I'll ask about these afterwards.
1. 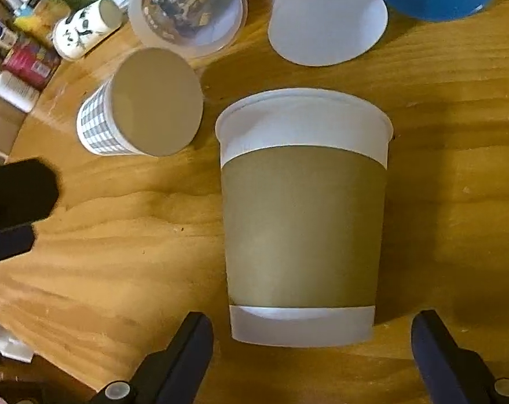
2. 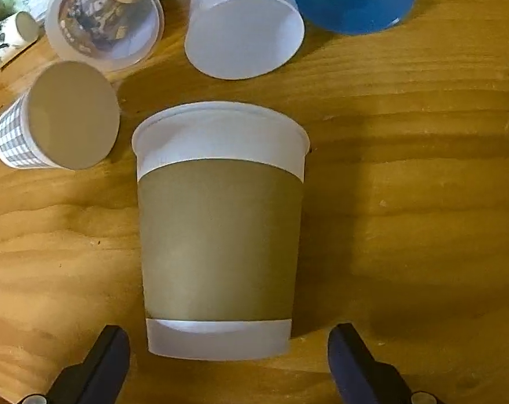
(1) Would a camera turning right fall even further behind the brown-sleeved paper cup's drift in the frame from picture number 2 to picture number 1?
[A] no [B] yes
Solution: A
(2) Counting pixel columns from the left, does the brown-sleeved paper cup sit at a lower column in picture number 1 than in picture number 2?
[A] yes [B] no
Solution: B
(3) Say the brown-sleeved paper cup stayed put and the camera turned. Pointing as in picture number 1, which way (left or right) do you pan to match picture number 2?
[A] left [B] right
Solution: B
